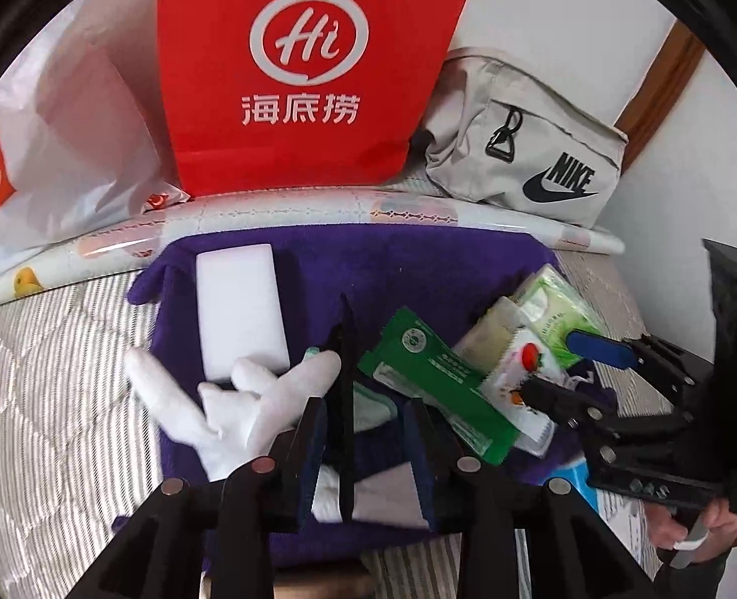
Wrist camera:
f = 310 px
Which has the larger depth value, the spot at (x=501, y=214) or the spot at (x=182, y=289)?
a) the spot at (x=501, y=214) b) the spot at (x=182, y=289)
-> a
How far is it from the spot at (x=576, y=348) over to the spot at (x=501, y=214)?
a) 13.5 inches b) 6.4 inches c) 1.4 inches d) 3.0 inches
-> b
What's the distance between the spot at (x=519, y=367) and the spot at (x=436, y=352)?
a) 2.5 inches b) 1.1 inches
-> a
6 inches — is the spot at (x=436, y=352) closer than that to the camera?
a) No b) Yes
-> a
The spot at (x=582, y=340) is how far from the spot at (x=182, y=289)?
a) 17.0 inches b) 10.9 inches
-> b
What's the camera's distance to the spot at (x=582, y=340)?
a) 4.0 inches b) 13.0 inches c) 7.2 inches
-> c
What's the distance to the spot at (x=519, y=367) from the camera position?
a) 7.7 inches b) 13.1 inches
-> a
Check whether the distance from the camera to the spot at (x=565, y=296) exceeds 10 inches.
a) Yes b) No
-> b
